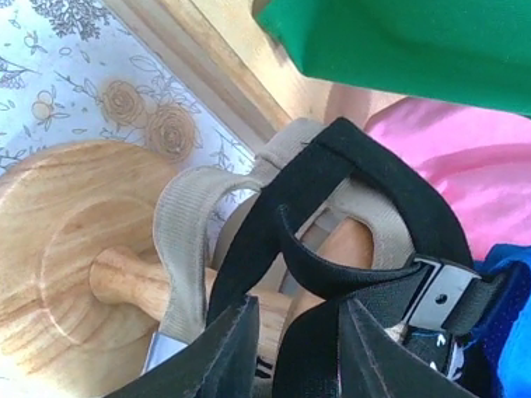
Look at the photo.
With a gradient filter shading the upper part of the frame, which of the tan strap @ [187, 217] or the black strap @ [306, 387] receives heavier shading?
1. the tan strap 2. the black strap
1
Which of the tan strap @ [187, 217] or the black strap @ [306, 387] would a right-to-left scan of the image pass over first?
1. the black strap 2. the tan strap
1
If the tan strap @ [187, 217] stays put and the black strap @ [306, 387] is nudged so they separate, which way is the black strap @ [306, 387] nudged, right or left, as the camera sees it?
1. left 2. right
2
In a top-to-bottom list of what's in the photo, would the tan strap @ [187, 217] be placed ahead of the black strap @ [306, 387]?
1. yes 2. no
1
